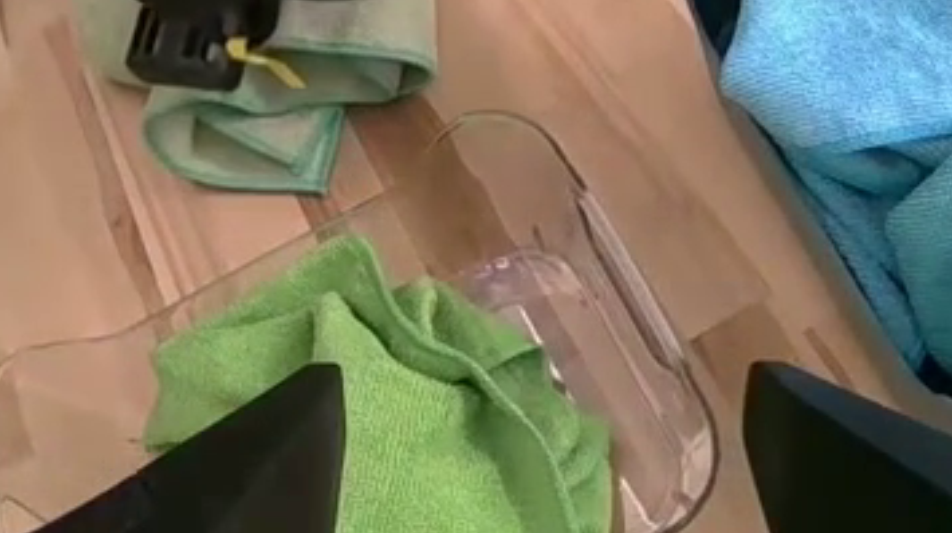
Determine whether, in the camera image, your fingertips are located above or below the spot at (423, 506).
In the camera image, the fingertips are above the spot at (423, 506).
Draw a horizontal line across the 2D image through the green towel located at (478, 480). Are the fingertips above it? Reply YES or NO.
YES.
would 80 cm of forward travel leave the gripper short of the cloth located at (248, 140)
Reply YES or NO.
NO.
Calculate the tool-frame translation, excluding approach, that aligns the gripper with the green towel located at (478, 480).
Go 0.010 m left and 0.125 m down.
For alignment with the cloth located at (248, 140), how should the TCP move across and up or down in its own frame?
Shift 0.136 m left and 0.056 m down.
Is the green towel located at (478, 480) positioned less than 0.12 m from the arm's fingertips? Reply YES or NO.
NO.
